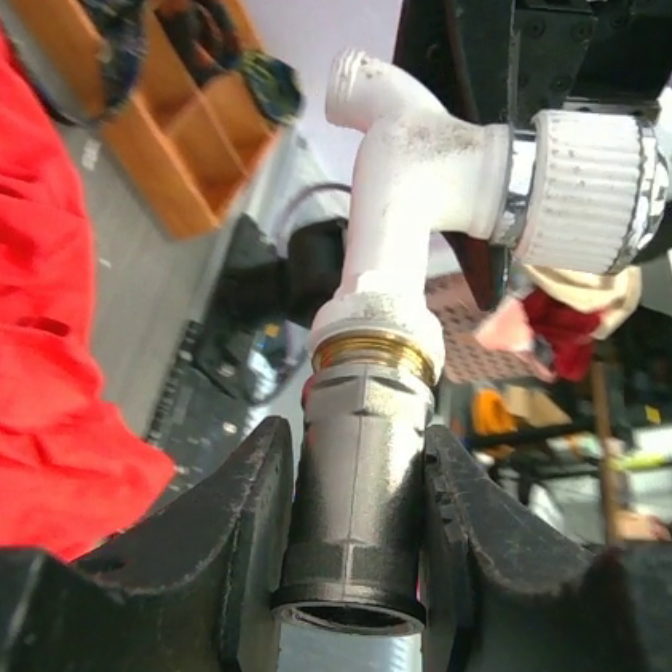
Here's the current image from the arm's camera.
What's the grasp width for the round ribbed knob, in cm?
Answer:
3.0
How far back from the lens is the round ribbed knob, in cm?
Answer:
14.9
